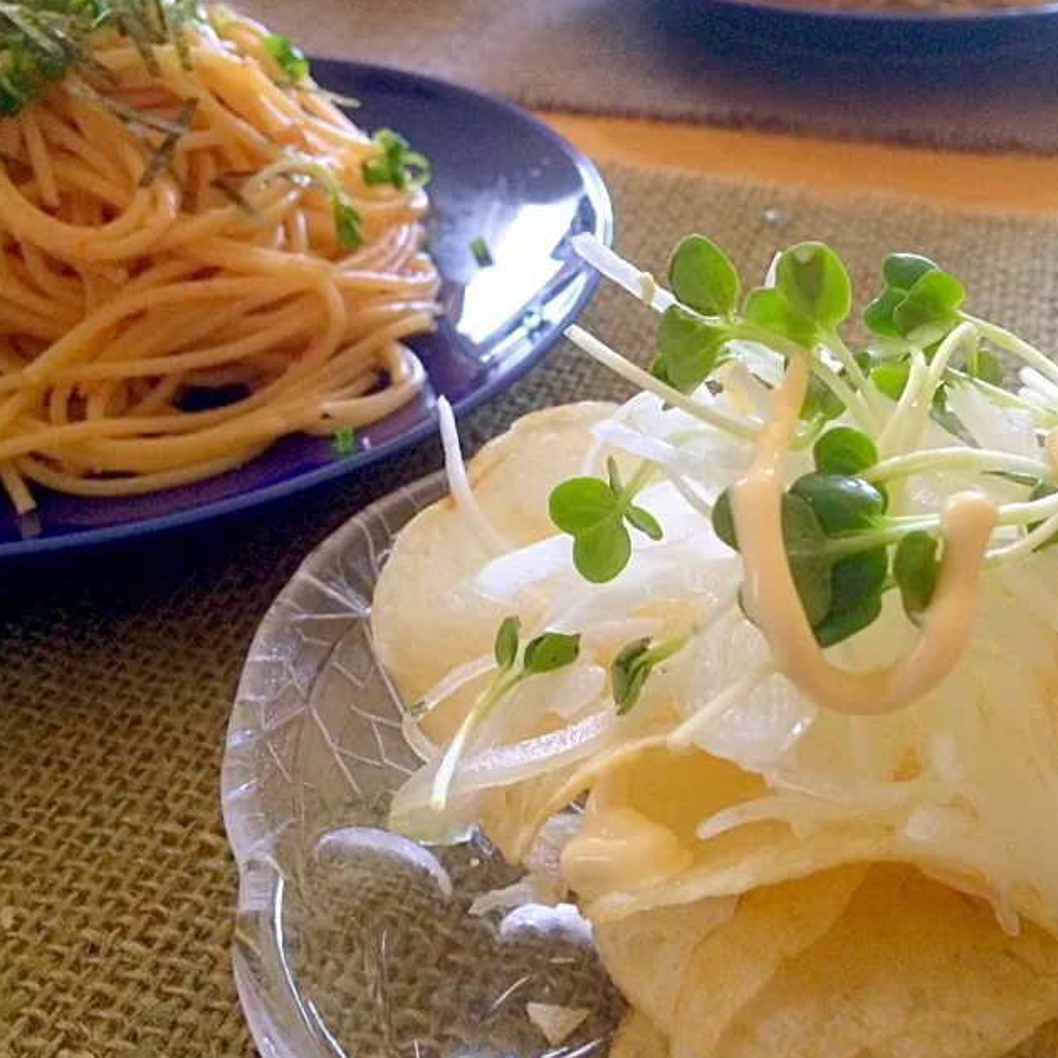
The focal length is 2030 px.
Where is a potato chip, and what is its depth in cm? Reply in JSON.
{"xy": [904, 989], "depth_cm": 23.9}
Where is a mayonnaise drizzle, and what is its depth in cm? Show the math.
Position in the image: (785, 593)
Edge pixels: (754, 449), (932, 687)
Size in pixels = √((932 − 754)² + (687 − 449)²) = 297 px
Actual size ≈ 3.3 cm
Distance = focal length × actual size ÷ size in pixels = 2030 × 3.3 ÷ 297 = 22.6 cm
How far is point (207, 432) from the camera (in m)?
0.38
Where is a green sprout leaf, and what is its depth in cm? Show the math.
Position in the image: (817, 558)
Edge pixels: (793, 484), (864, 627)
Size in pixels = √((864 − 793)² + (627 − 484)²) = 160 px
Actual size ≈ 1.8 cm
Distance = focal length × actual size ÷ size in pixels = 2030 × 1.8 ÷ 160 = 22.8 cm
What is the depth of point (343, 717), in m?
0.30
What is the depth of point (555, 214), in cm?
43.9
